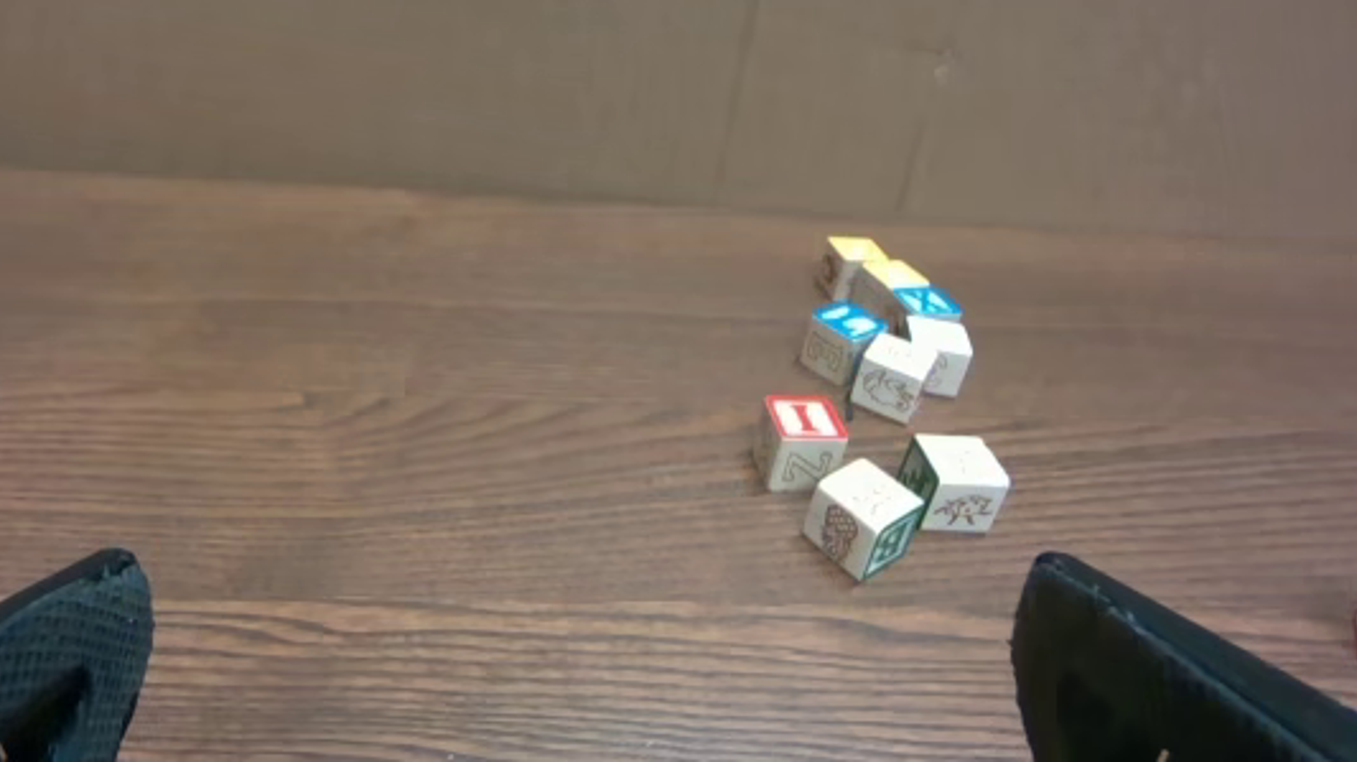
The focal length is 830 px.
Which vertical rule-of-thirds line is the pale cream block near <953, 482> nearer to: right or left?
Right
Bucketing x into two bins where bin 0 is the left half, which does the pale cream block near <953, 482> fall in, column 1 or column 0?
Column 1
